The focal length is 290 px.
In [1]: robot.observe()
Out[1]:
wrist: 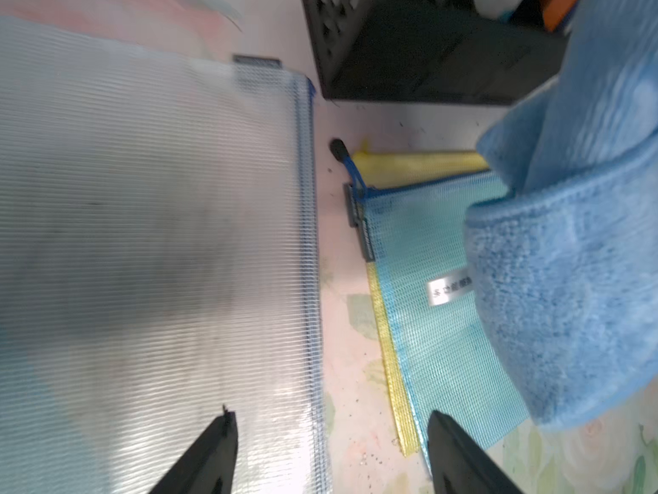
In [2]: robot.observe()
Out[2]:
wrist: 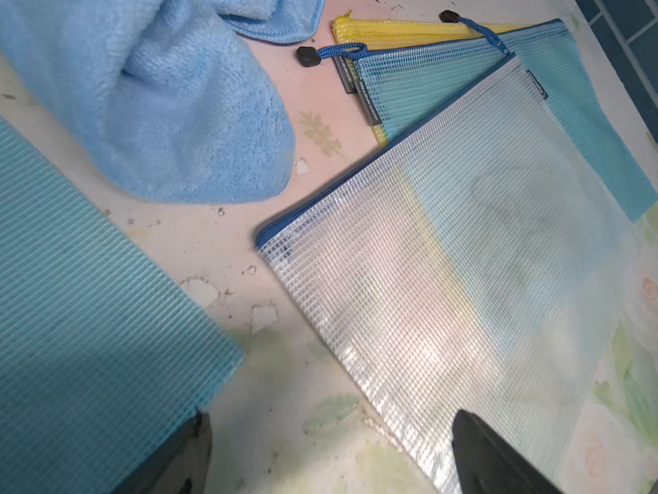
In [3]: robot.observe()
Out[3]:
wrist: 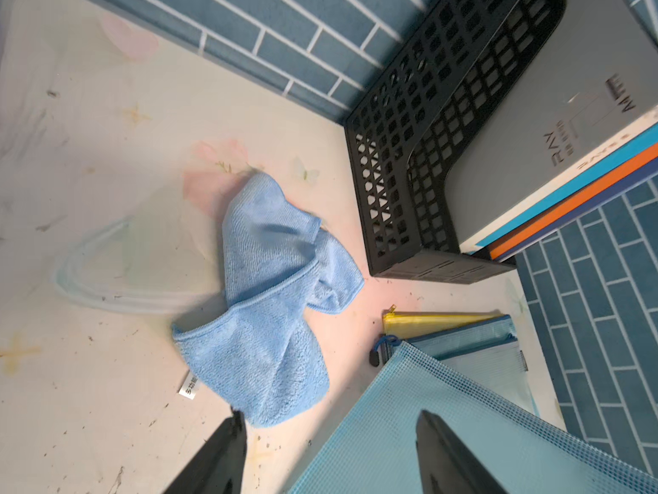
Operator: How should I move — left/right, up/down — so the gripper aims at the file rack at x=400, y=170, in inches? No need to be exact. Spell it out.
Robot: Four inches to the right and zero inches up.
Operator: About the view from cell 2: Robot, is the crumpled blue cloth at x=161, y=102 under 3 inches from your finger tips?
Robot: No.
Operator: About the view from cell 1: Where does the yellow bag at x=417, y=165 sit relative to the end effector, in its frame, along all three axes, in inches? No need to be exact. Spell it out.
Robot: Three inches to the right, one inch up and eight inches forward.
